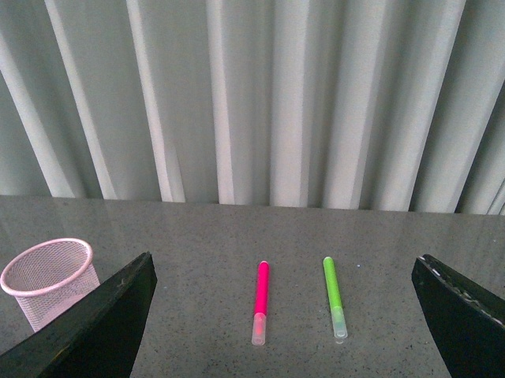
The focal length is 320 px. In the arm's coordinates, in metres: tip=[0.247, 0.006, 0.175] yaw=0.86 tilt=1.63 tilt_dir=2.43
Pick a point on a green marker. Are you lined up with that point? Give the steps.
Green marker: pixel (334, 294)
Going straight down, the gripper lands: below the picture
Offset right in the picture ≈ 0.095 m
Offset up in the picture ≈ 0.236 m
Picture right, in the arm's axes = (cos(yaw), sin(yaw)) = (cos(0.86), sin(0.86)) = (0.652, 0.758)
Picture up, in the arm's axes = (-sin(yaw), cos(yaw)) = (-0.758, 0.652)
Move = offset right × picture right + offset up × picture up = 0.095 × (0.652, 0.758) + 0.236 × (-0.758, 0.652) = (-0.117, 0.226) m
New position = tip + move = (0.247, 0.006) + (-0.117, 0.226) = (0.130, 0.232) m
Length of the move = √((-0.117)² + 0.226²) = 0.254 m
Lined up (within 0.02 m)? 0.254 ≥ 0.02, so no
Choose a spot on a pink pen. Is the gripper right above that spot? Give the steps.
Pink pen: pixel (263, 269)
Going straight down, the gripper lands: below the picture
Offset right in the picture ≈ 0.002 m
Offset up in the picture ≈ 0.286 m
Picture right, in the arm's axes = (cos(yaw), sin(yaw)) = (cos(0.86), sin(0.86)) = (0.652, 0.758)
Picture up, in the arm's axes = (-sin(yaw), cos(yaw)) = (-0.758, 0.652)
Move = offset right × picture right + offset up × picture up = 0.002 × (0.652, 0.758) + 0.286 × (-0.758, 0.652) = (-0.215, 0.188) m
New position = tip + move = (0.247, 0.006) + (-0.215, 0.188) = (0.032, 0.194) m
Length of the move = √((-0.215)² + 0.188²) = 0.286 m
Lined up (within 0.02 m)? 0.286 ≥ 0.02, so no
